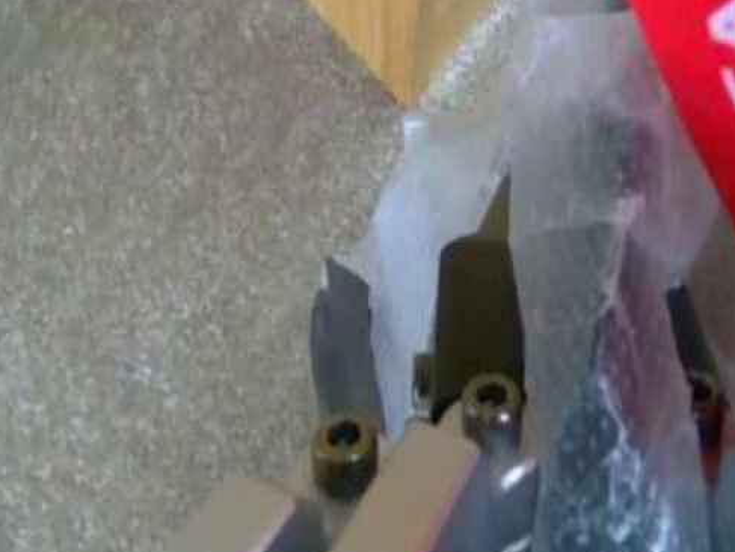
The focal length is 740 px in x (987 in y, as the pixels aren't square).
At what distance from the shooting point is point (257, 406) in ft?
1.157

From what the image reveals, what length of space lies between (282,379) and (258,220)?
0.061 meters

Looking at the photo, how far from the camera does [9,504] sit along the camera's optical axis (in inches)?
13.57

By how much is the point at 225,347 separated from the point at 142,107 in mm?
105

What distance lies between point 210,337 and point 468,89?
163 millimetres

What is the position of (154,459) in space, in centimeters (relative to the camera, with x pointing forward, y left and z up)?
(34.8, 9.2, -6.1)

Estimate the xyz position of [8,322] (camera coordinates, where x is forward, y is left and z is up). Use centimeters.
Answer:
(36.5, 16.1, -1.5)

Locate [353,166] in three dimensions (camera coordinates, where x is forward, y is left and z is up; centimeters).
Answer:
(38.3, 0.5, 4.2)

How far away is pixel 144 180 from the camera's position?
381 millimetres

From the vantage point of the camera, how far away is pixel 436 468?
3.43 inches

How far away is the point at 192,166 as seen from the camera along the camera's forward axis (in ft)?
1.256

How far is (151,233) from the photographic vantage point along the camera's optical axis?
37.4cm

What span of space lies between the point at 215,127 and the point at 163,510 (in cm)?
14.1

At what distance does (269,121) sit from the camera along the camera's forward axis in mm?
388

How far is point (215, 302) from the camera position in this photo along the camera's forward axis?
36.5cm

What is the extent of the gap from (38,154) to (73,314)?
66 mm

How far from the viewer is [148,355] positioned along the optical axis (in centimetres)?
35.9
